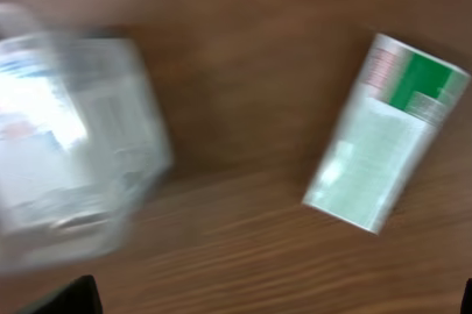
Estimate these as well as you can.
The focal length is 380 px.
Q: In the gripper frame, how far must I translate up or down so I'm aligned with the white-green box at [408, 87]? [centimetres] Count up as positive.
A: 1.5
Q: Along the gripper's pointing direction, would the white-green box lie beyond a 8 cm advance?
A: Yes
Q: lateral delta fingertips to the white-green box
[centimetres] Count right as positive.
A: 7.0
